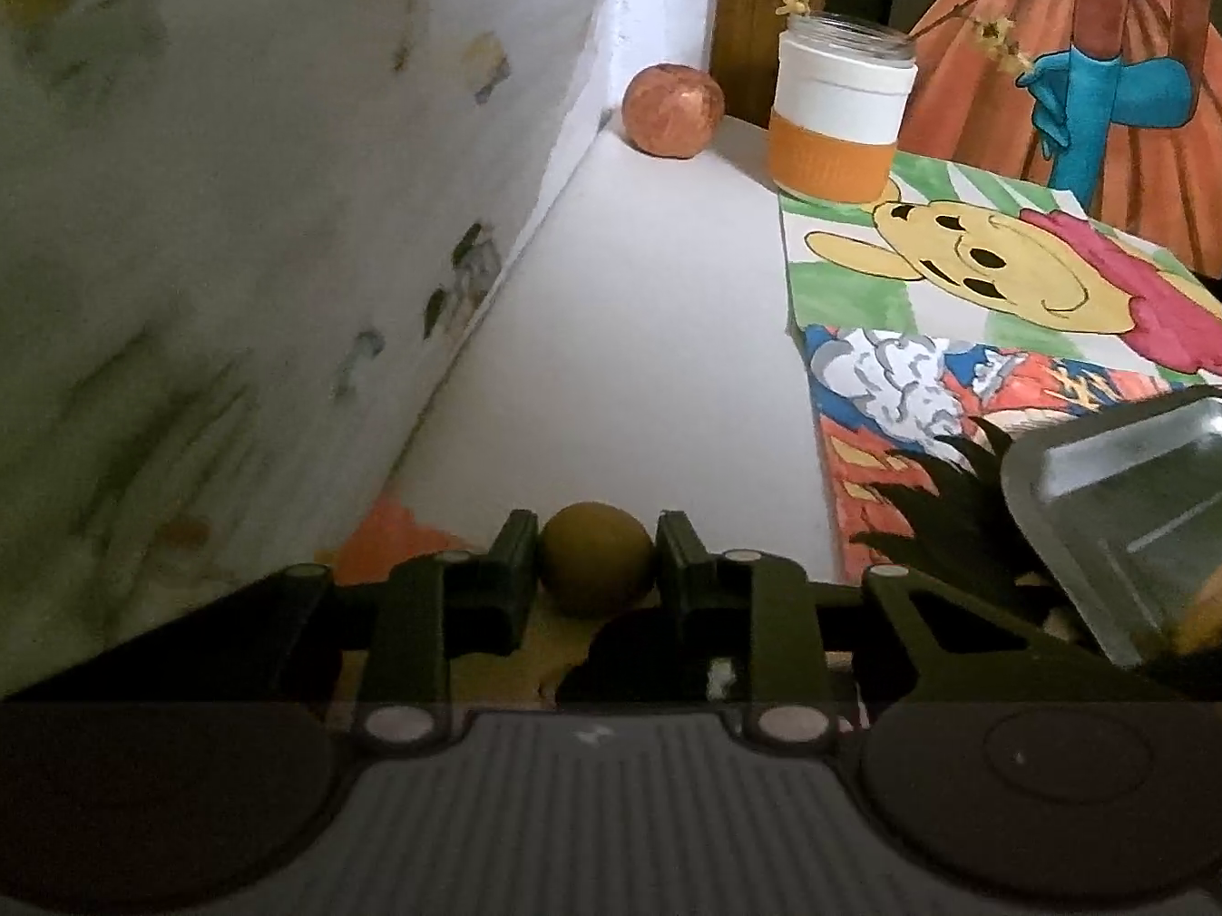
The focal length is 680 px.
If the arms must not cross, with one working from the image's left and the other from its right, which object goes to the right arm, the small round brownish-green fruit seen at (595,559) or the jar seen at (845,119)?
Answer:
the jar
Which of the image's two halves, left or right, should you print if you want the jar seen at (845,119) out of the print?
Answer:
left
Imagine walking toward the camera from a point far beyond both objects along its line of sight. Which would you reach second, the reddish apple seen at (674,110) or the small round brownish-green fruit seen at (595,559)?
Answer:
the small round brownish-green fruit
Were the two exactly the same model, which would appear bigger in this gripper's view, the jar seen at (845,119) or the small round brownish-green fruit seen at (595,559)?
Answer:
the small round brownish-green fruit
